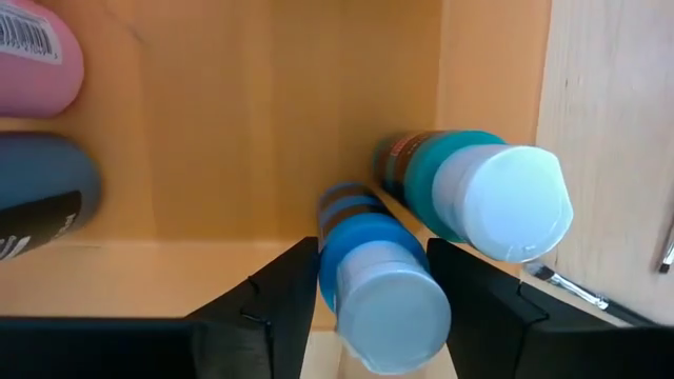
Where does the dark bottle at (42, 205) sit relative to the end effector, in its frame, along all three axes?
A) 119 mm to the left, 9 mm up, 18 mm forward B) 119 mm to the right, 9 mm up, 18 mm forward
A
From the wrist camera, does the teal pot at (474, 190) show up left or right of the gripper?
A) left B) right
B
what's the in-plane offset to the pink bottle at (32, 63) from the tool tip's line
A) 121 mm to the right, 58 mm up B) 121 mm to the left, 58 mm up C) 121 mm to the left, 58 mm down D) 121 mm to the right, 58 mm down
B
Should the hand be moved left or right to match up with the translucent orange tray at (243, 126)?
A) right B) left
B
distance gripper fingertips→the blue white-capped paint pot at (378, 276)?
A) 73 mm B) 309 mm C) 36 mm D) 150 mm
C
Estimate the vertical offset, in the gripper frame, from the end-effector axis to the teal pot at (474, 190).
A) 31 mm down B) 31 mm up
B
Teleop check — nudging the hand 80 mm forward, would it still be short of the pink bottle at (32, 63)?
A) No B) Yes
A
